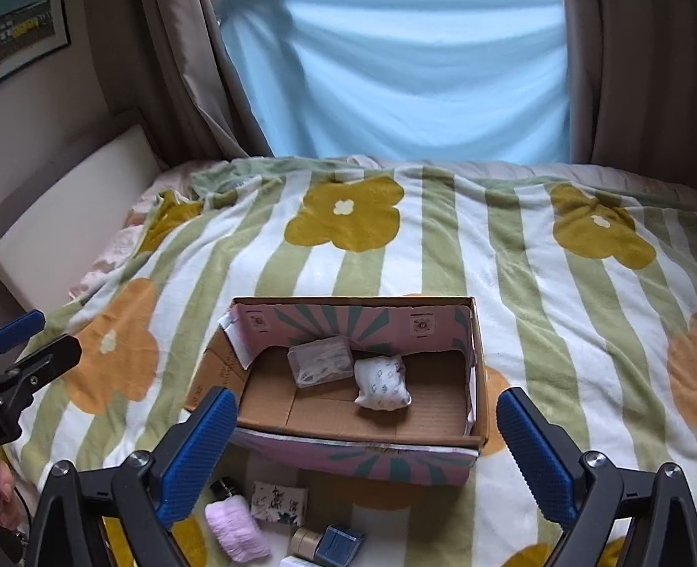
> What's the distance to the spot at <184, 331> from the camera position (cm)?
Looks like 49.8 centimeters.
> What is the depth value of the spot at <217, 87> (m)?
0.845 meters, roughly.
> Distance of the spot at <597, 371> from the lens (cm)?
It's roughly 31.7 centimeters from the lens.
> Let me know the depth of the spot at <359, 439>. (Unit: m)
The spot at <359, 439> sits about 0.252 meters away.
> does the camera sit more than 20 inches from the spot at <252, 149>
yes
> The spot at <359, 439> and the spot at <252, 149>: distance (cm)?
roughly 108.2 centimeters
